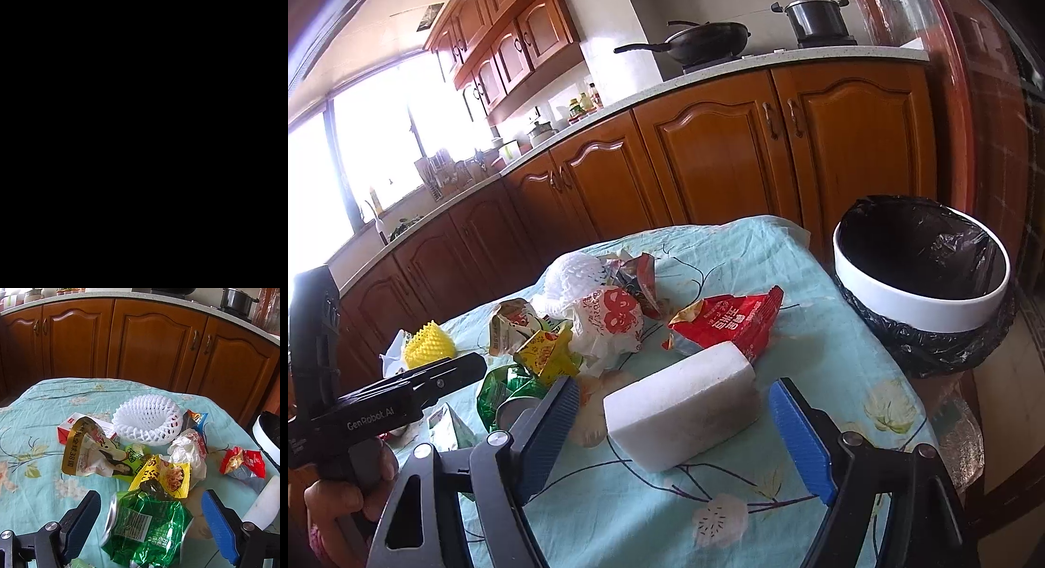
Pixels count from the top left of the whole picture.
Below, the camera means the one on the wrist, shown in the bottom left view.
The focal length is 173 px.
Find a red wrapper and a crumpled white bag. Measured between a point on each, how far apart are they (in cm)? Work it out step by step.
Red wrapper: pixel (242, 462), depth ≈ 21.2 cm
Crumpled white bag: pixel (190, 454), depth ≈ 18.9 cm
Offset across the image ≈ 8.2 cm
Depth offset = 21.2 - 18.9 = 2.3 cm
Total distance = √(offset across the image² + depth offset²) = √(8.2² + 2.3²) = 8.5 cm
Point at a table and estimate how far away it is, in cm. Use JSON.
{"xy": [27, 420], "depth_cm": 26.2}
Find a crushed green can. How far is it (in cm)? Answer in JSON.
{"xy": [147, 535], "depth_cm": 14.3}
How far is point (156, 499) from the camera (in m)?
0.15
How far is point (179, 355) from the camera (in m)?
0.77
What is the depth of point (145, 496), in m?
0.15
